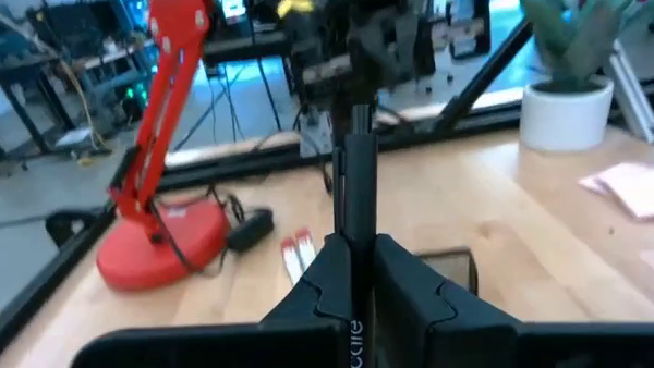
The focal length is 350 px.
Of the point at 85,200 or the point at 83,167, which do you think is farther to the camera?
the point at 83,167

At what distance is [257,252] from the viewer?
37.9 cm

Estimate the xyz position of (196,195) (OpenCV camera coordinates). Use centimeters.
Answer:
(-19.3, 1.7, 52.2)

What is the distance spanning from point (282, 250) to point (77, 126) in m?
4.189

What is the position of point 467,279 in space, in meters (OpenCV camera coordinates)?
(0.101, 0.069, 0.254)

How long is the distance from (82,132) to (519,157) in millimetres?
4197

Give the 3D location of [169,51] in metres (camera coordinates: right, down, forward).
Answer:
(-0.111, -0.094, 0.249)

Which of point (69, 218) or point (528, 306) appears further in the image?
point (69, 218)

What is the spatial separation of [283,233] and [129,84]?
4.512 m

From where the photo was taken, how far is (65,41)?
3536 mm

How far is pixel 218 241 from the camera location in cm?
38.2

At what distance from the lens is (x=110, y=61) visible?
3956 millimetres

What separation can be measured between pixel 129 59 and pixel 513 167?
4.832 meters

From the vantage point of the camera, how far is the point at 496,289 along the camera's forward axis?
0.281 m

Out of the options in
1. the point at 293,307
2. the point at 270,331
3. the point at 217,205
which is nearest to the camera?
the point at 270,331

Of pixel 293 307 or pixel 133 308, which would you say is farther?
pixel 133 308

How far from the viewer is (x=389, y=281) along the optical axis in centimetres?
7.9

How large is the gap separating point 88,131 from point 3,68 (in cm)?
79.8

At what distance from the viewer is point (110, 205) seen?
501mm

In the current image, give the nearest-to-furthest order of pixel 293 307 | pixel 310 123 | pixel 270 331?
pixel 270 331
pixel 293 307
pixel 310 123

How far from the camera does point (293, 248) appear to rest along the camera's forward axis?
1.226 ft

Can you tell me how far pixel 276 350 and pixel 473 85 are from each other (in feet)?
1.762

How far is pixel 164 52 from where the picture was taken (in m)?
0.251
